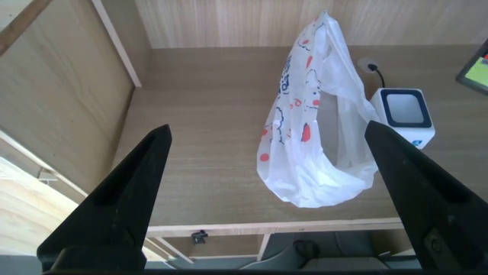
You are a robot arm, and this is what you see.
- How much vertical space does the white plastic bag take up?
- Around 16.3 centimetres.
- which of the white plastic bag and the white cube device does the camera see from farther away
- The white cube device.
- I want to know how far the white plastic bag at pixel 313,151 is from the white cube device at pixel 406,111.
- Around 26.2 centimetres.
